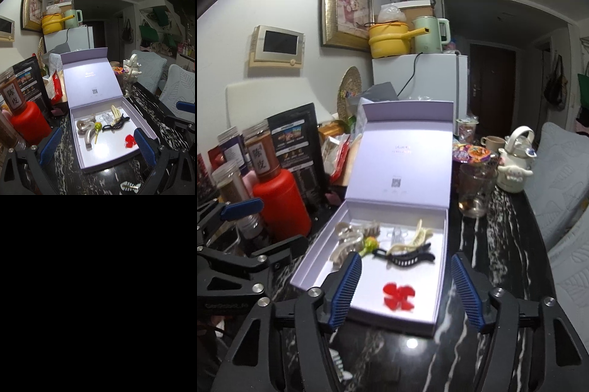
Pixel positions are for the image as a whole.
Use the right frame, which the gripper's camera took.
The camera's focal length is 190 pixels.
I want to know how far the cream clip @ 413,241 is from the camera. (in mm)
approx. 332 mm
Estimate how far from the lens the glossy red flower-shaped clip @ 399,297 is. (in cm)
approx. 24 cm
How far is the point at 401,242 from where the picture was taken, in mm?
approx. 354 mm
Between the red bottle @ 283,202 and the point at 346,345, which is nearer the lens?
the point at 346,345
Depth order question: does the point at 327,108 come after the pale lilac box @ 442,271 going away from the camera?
yep
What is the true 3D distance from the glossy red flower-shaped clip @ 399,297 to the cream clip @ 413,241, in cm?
approx. 12 cm
